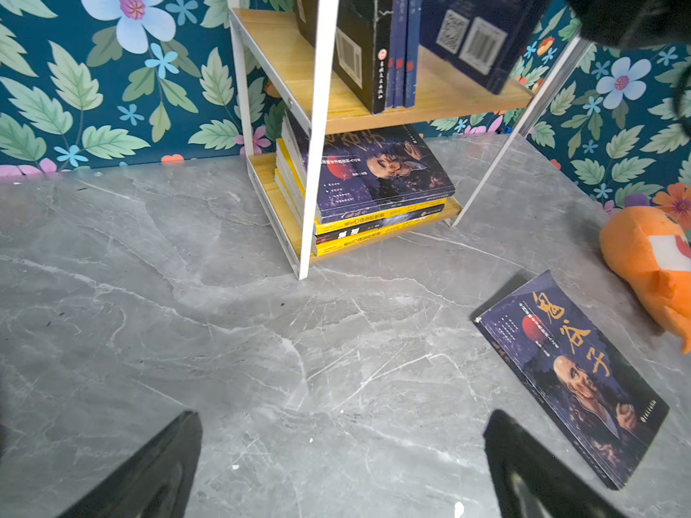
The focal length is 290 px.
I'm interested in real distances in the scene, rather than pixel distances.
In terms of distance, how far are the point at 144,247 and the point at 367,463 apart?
1.148 ft

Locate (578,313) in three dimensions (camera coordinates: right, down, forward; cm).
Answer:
(33.5, 7.4, 41.7)

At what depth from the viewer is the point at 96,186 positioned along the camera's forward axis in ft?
1.318

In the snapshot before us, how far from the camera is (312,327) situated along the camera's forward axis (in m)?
0.347

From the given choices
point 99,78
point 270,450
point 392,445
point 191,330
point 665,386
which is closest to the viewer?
point 270,450

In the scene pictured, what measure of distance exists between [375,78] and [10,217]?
1.504 feet

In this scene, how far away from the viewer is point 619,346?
1.411 ft

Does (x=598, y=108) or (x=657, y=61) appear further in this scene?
(x=598, y=108)

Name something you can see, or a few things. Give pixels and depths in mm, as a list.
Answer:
- orange plush toy [647,259]: 456 mm
- old-man portrait [574,371]: 372 mm

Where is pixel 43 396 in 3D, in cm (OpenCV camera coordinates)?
(-27.4, 11.6, 25.9)

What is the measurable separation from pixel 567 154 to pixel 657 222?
0.346 m

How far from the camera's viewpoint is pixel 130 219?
0.382 m

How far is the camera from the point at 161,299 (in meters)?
0.330

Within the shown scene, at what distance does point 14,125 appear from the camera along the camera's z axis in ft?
1.201

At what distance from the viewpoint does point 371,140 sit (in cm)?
41.2

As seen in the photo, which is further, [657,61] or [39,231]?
[657,61]

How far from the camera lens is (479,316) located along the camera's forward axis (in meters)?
0.391

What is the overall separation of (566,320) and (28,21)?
73.6cm
